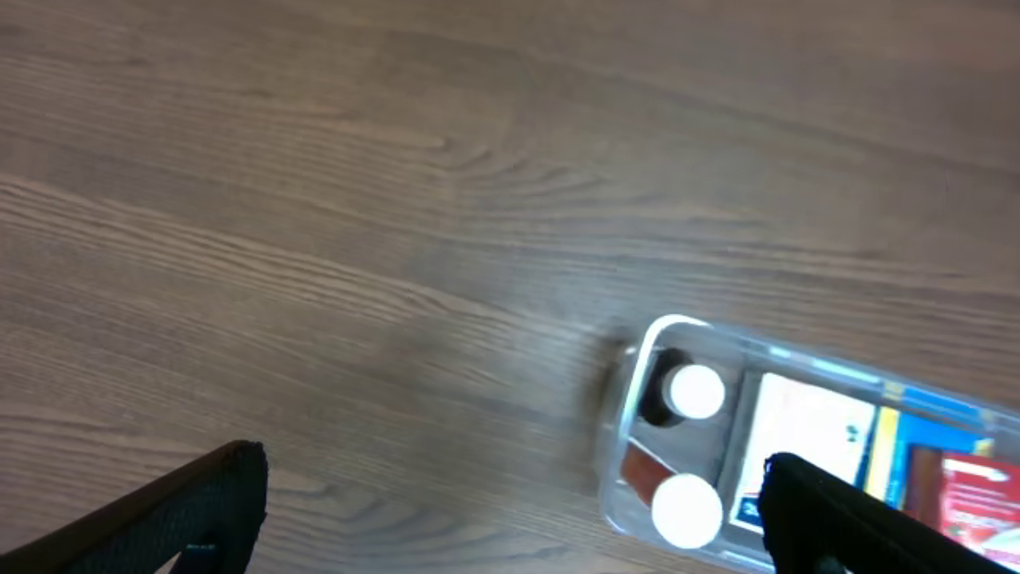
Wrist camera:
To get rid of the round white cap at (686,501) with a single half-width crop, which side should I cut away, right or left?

right

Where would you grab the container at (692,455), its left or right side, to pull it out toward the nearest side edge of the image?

right

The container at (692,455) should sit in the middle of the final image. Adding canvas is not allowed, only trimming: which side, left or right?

left

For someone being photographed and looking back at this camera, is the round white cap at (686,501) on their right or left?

left

